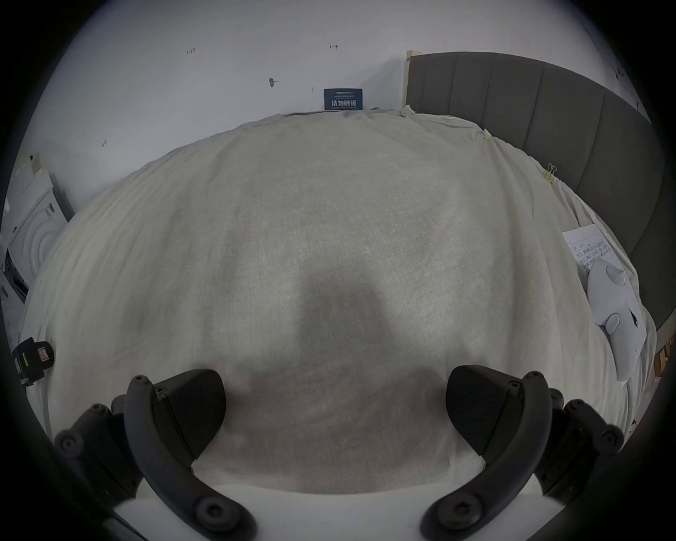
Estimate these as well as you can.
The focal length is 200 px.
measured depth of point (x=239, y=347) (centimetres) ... 8.8
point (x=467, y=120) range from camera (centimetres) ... 38.3
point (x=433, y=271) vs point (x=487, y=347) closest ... point (x=487, y=347)
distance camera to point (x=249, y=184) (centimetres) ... 18.5
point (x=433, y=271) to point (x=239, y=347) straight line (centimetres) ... 11.8
